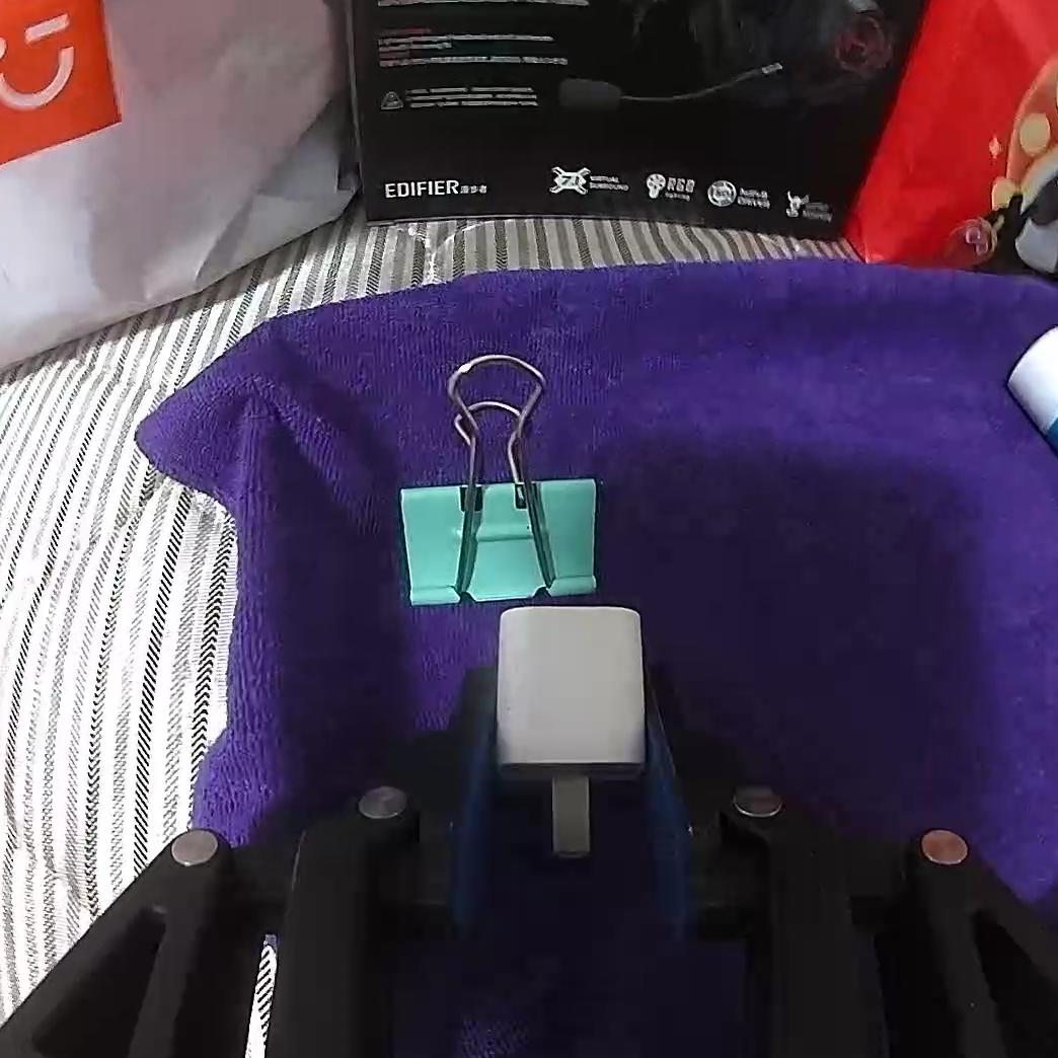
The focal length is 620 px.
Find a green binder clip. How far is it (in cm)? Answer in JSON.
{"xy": [522, 537], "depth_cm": 13.1}
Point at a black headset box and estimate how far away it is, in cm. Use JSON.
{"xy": [646, 20], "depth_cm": 16.0}
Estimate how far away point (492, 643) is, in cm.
13.2
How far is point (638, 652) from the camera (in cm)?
10.9
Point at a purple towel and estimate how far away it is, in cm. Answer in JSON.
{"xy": [871, 583], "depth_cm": 15.0}
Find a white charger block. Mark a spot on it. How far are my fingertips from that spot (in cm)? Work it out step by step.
Where the fingertips would meet: at (565, 687), depth: about 13.1 cm
White charger block: at (567, 665), depth: about 10.7 cm
Forward = object depth - fingertip depth = 10.7 - 13.1 = -2.4 cm
Right of the fingertips: about 0.0 cm
Down from the fingertips: about -1.0 cm
Straight-line distance = sqrt(forward^2 + right^2 + down^2) = sqrt((-2.4)^2 + 0.0^2 + (-1.0)^2) = 2.6 cm
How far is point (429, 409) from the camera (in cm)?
14.9
